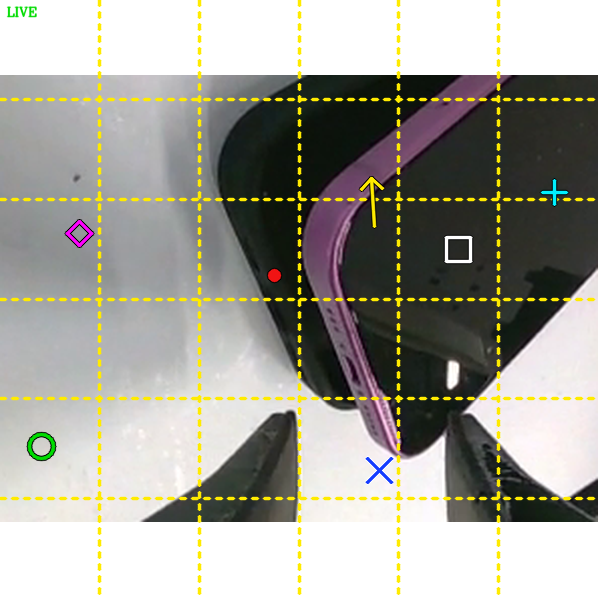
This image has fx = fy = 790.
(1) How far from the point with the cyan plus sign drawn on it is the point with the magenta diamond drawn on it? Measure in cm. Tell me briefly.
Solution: About 9.7 cm apart.
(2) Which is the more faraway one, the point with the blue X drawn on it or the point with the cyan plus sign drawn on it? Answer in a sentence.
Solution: Farther: the point with the blue X drawn on it
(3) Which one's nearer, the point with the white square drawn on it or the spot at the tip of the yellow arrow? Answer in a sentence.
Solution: The closer one is the spot at the tip of the yellow arrow.
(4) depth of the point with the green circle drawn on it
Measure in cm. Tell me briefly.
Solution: Approximately 14.8 cm.
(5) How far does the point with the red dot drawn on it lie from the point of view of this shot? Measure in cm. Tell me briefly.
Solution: Somewhere near 14.8 cm.
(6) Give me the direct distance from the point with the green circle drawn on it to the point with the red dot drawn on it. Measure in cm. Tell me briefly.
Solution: Just about 5.3 cm.
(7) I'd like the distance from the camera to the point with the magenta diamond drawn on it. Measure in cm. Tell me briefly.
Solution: About 13.2 cm from the camera.
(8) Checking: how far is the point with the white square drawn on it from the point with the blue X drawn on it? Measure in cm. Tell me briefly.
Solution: Close to 9.1 cm.
